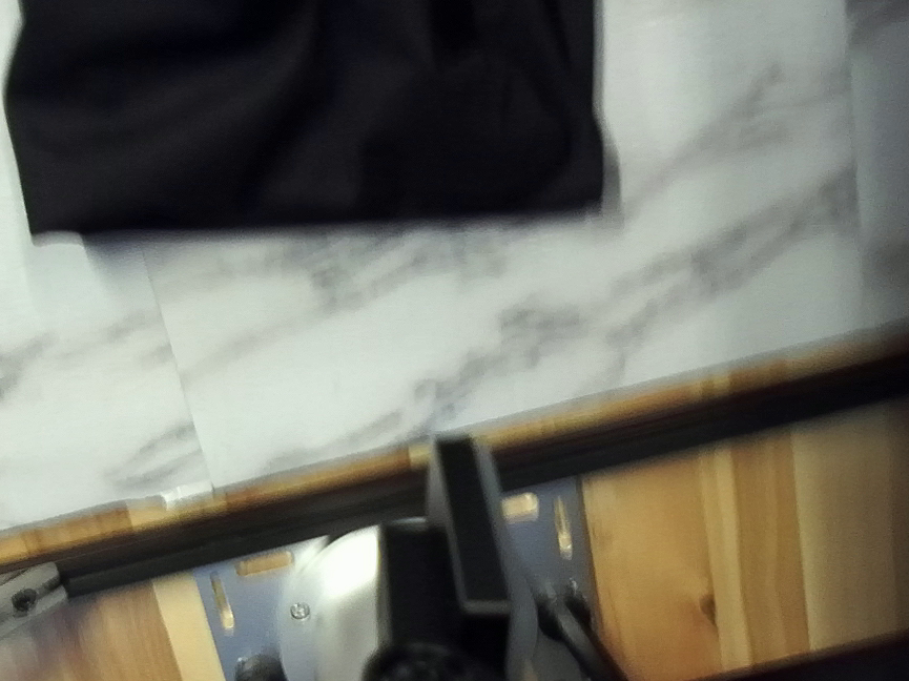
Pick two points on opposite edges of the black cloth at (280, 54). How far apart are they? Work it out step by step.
True size ≈ 23.0 cm
Endpoints: (14, 59), (593, 49)
Size in pixels = √((593 - 14)² + (59 - 49)²) = 579 px
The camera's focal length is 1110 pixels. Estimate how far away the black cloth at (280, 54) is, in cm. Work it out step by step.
Distance = focal length × true size / size in pixels = 1110 × 23.0 / 579 = 44.1 cm
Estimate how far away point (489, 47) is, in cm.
43.6
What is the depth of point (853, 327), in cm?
50.2
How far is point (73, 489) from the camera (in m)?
0.504
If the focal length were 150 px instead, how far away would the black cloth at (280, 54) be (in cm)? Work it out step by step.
Distance = focal length × true size / size in pixels = 150 × 23.0 / 579 = 6.0 cm
